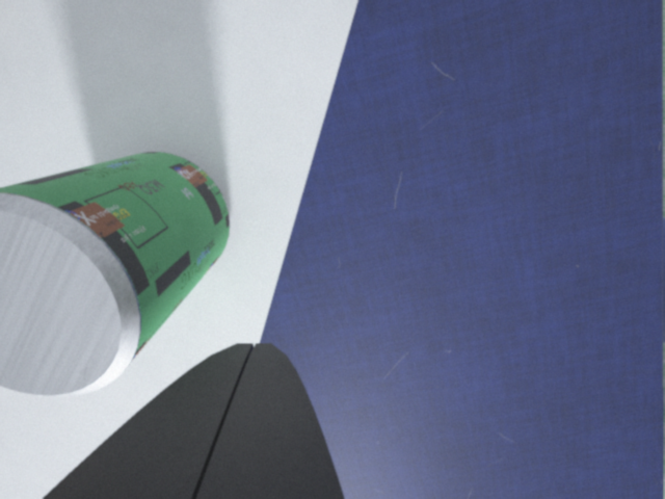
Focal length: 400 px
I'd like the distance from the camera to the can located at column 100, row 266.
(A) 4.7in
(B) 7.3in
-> (A)
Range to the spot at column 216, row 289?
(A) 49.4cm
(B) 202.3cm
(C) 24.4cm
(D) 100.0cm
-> (C)
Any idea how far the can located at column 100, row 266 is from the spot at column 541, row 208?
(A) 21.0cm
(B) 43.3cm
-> (A)
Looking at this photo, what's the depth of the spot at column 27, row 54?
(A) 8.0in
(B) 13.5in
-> (A)
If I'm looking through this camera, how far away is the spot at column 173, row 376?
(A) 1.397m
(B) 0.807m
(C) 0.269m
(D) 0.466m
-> (C)
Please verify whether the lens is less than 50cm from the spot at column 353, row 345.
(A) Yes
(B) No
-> (A)
